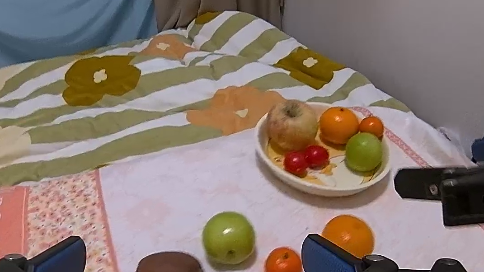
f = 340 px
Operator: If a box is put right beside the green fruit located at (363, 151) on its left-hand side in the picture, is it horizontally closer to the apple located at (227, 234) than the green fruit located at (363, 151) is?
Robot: Yes.
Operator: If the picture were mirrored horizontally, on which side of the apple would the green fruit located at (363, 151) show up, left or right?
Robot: Left.
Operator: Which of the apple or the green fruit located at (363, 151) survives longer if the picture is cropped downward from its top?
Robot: The apple.
